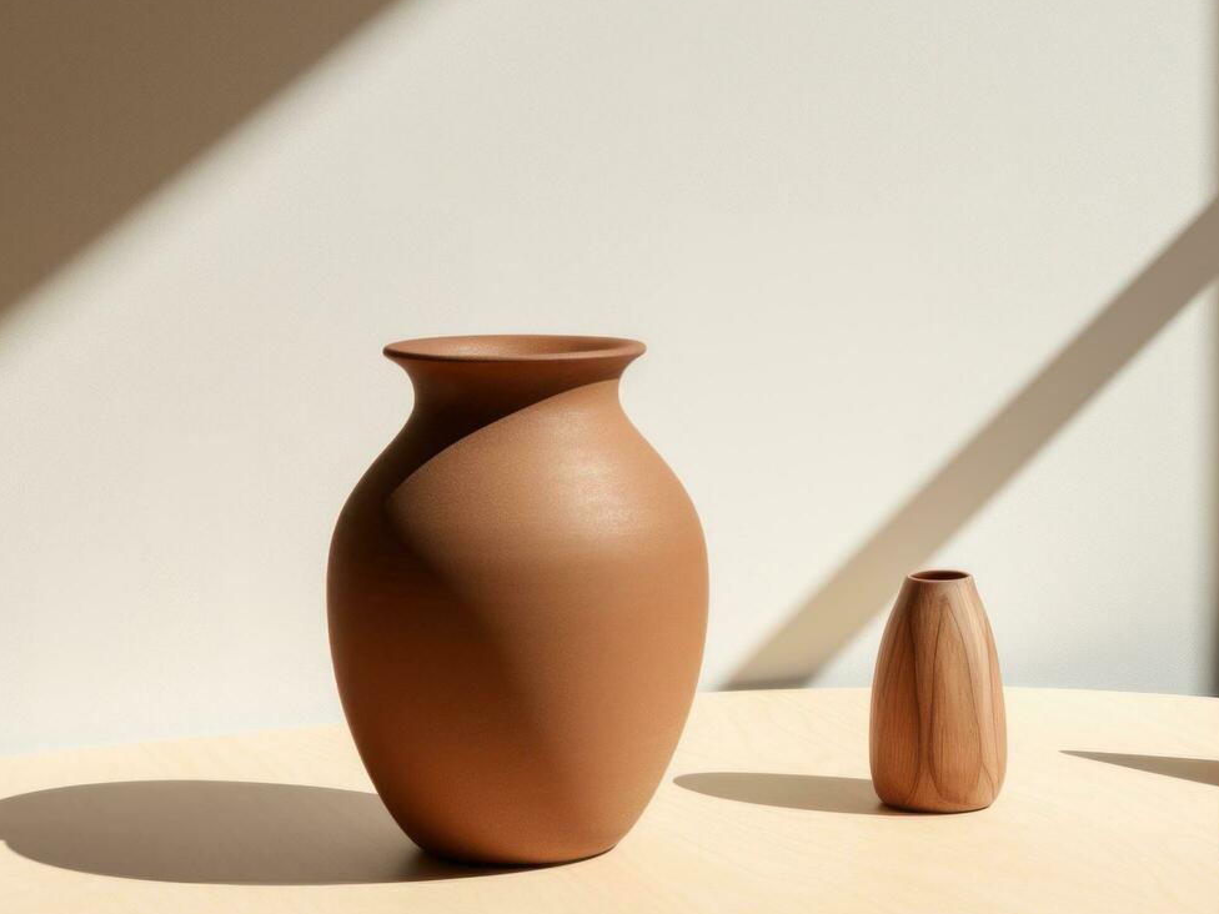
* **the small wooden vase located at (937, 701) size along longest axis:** 0.20 m
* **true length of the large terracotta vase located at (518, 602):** 0.40 m
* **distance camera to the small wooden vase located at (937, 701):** 2.11 m
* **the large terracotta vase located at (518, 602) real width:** 0.28 m
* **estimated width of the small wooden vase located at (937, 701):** 0.11 m
